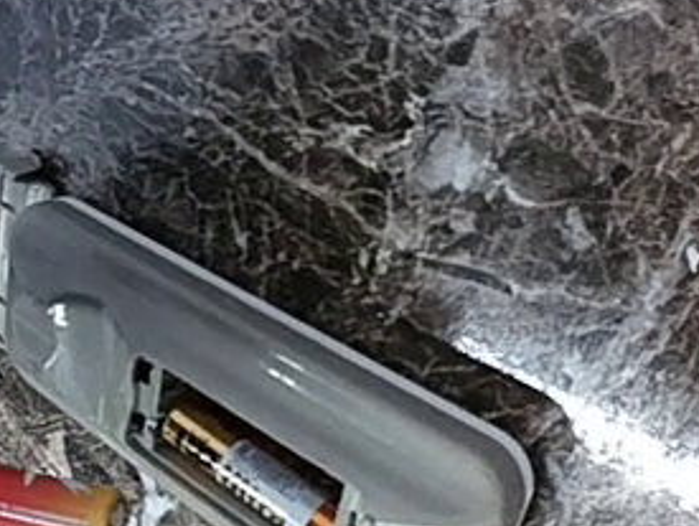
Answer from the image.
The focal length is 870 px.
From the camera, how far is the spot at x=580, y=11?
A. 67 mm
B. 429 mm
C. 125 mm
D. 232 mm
C. 125 mm
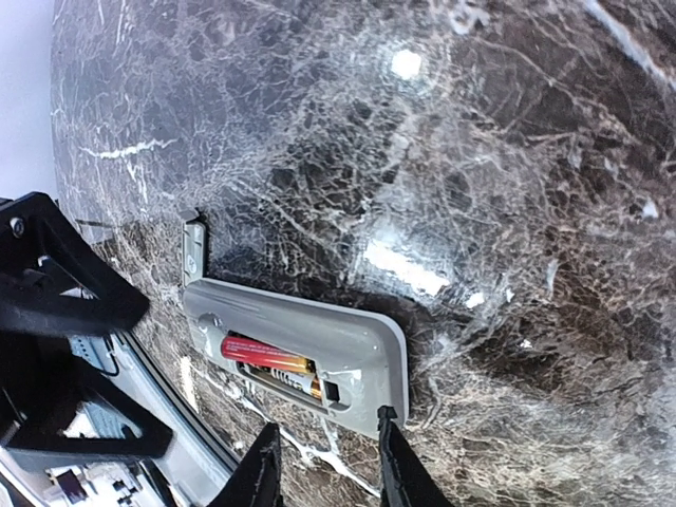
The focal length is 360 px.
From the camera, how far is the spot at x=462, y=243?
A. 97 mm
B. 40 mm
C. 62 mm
A. 97 mm
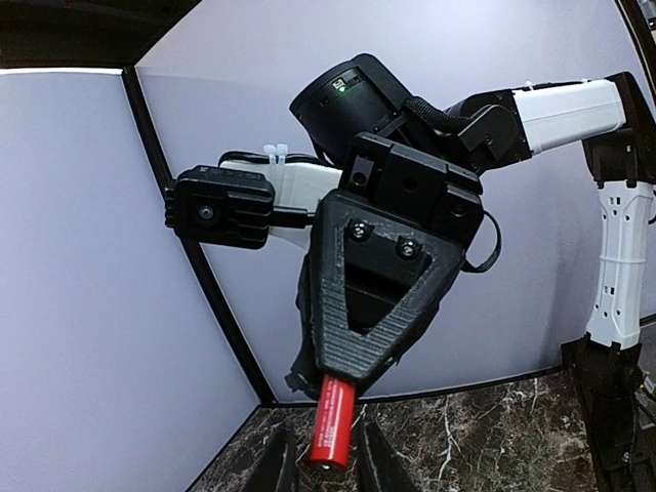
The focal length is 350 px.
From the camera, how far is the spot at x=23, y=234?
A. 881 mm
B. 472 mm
B. 472 mm
